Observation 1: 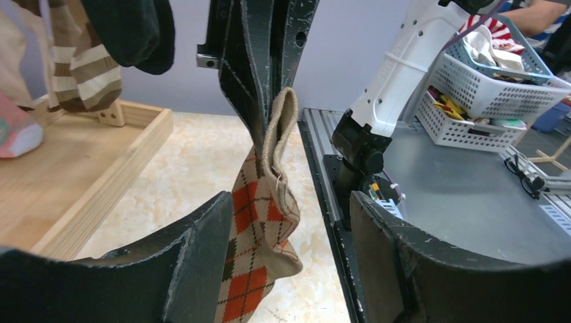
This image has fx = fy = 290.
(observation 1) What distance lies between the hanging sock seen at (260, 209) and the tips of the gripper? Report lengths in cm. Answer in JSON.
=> {"answer_cm": 6.9}
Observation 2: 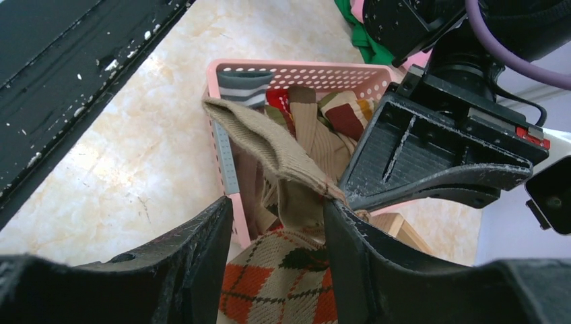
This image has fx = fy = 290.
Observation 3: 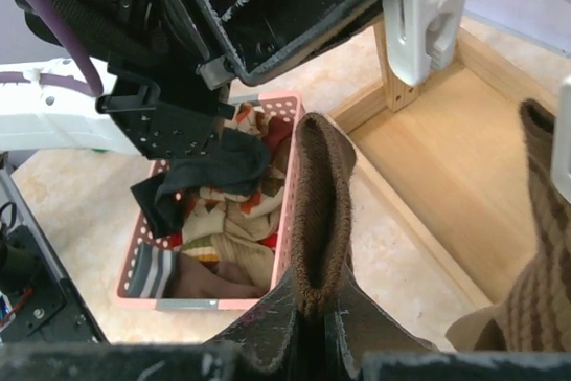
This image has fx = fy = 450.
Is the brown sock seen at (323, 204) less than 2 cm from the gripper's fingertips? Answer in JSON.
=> {"answer": false}
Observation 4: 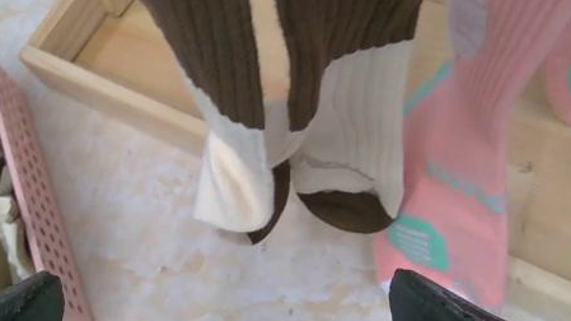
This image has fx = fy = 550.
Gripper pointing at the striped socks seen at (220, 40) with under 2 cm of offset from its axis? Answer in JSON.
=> {"answer": false}
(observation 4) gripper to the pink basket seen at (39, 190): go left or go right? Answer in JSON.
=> {"answer": "left"}
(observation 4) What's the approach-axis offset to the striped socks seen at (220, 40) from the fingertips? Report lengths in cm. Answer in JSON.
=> {"answer_cm": 6.6}
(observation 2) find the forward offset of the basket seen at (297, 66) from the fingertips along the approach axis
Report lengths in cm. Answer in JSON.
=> {"answer_cm": 24.8}
